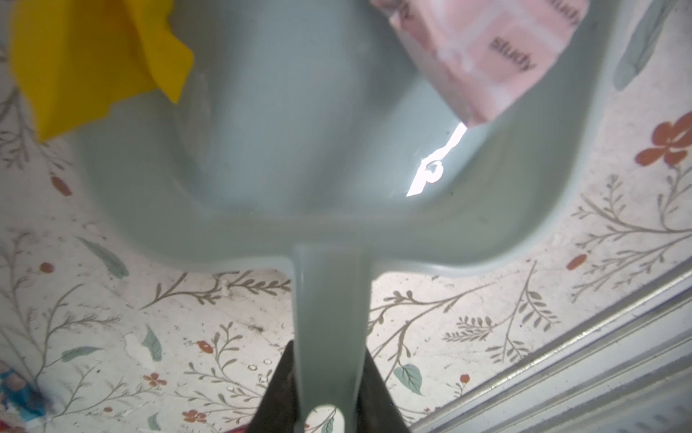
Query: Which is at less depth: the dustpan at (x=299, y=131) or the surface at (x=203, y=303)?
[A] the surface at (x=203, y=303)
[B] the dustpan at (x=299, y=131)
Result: [B]
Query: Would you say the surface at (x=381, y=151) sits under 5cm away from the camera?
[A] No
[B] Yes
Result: [A]
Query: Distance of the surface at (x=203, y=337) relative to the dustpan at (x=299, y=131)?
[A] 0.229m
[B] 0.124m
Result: [B]
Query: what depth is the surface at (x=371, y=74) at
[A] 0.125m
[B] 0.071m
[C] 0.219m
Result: [B]
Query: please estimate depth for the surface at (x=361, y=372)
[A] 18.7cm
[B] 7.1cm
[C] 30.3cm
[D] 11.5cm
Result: [B]
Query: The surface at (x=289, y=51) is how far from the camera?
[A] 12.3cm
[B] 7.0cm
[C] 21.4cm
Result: [B]
